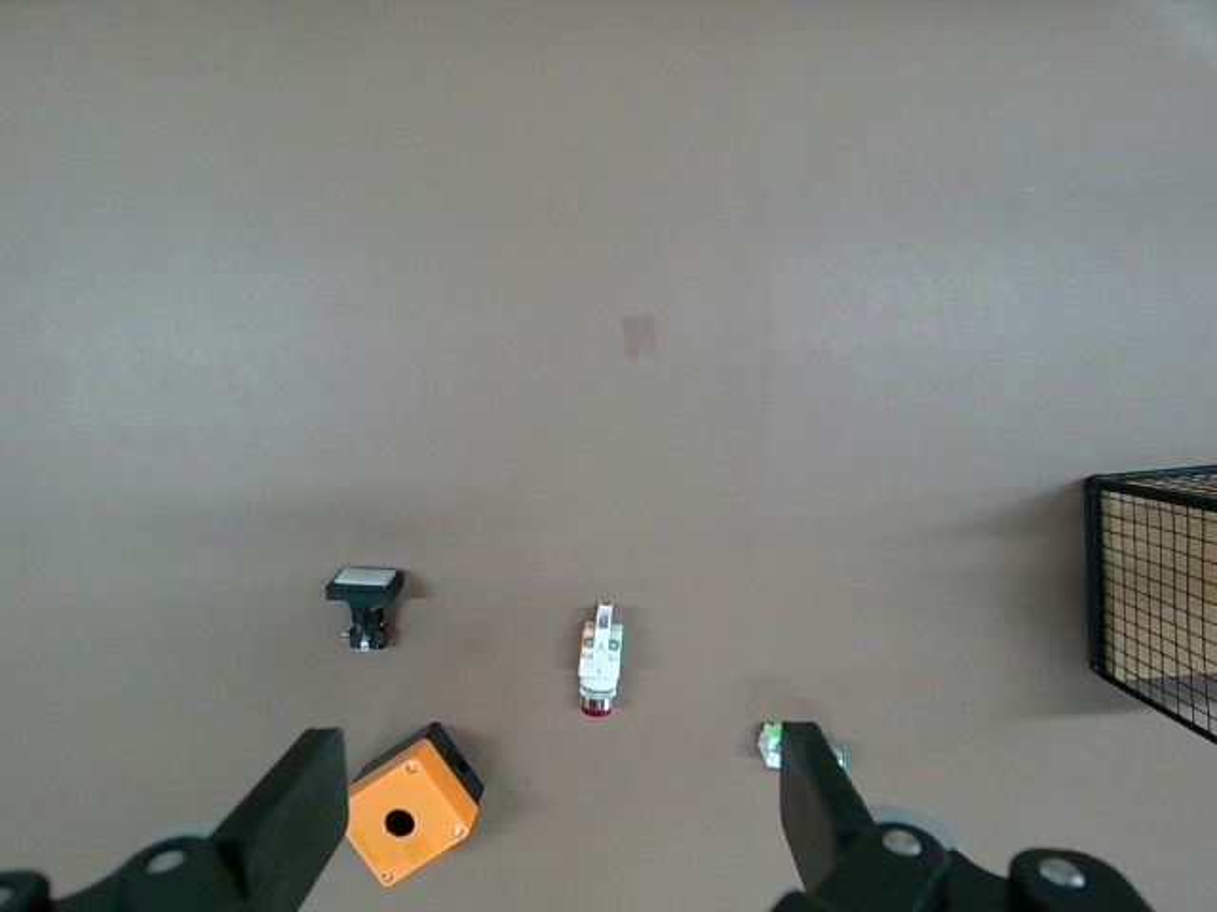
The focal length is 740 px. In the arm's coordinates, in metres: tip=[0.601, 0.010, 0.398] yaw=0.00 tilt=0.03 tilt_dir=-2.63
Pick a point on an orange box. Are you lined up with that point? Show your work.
Orange box: at (415, 797)
Where the gripper would land: (614, 491)
Offset right in the picture: about -0.146 m
Offset up in the picture: about -0.209 m
Picture right, in the arm's axes = (cos(yaw), sin(yaw)) = (cos(0.00), sin(0.00)) = (1.000, 0.000)
Picture up, in the arm's axes = (-sin(yaw), cos(yaw)) = (0.000, 1.000)
Move = offset right * picture right + offset up * picture up = -0.146 * (1.000, 0.000) + (-0.209) * (0.000, 1.000) = (-0.146, -0.209) m
New position = tip + move = (0.601, 0.010) + (-0.146, -0.209) = (0.455, -0.199) m
Length of the move = sqrt((-0.146)^2 + (-0.209)^2) = 0.255 m
Lined up (within 0.02 m)? 0.255 >= 0.02, so no
